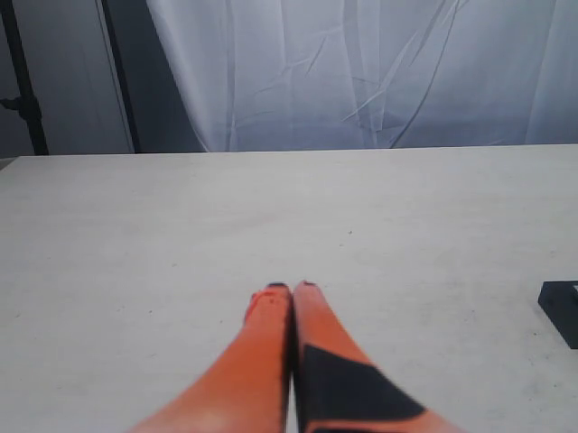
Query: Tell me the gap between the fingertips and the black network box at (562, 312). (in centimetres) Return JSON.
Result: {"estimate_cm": 33.4}
